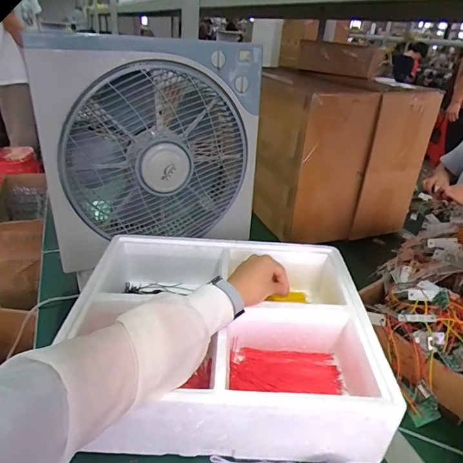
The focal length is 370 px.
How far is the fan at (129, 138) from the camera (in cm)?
66.9
